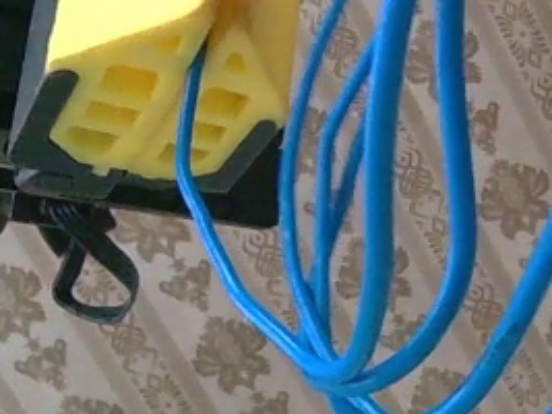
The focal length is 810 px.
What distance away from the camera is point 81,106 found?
17.0cm

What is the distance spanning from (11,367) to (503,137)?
18.40 inches

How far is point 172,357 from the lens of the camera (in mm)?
731

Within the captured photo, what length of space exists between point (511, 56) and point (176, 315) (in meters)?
0.365

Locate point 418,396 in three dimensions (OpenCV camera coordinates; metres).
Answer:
(0.129, 0.170, 0.721)

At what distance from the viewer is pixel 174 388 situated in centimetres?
73.6

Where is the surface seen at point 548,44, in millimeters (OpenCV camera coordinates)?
(234, -140, 665)

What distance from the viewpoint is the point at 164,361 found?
0.733 meters

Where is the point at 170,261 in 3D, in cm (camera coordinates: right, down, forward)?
(-8.7, 4.6, 71.9)

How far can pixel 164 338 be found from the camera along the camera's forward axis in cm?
72.9

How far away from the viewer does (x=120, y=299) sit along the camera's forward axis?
2.380ft

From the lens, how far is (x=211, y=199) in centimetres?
21.5

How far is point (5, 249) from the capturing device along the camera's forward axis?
726 mm

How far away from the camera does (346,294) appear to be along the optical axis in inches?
27.98
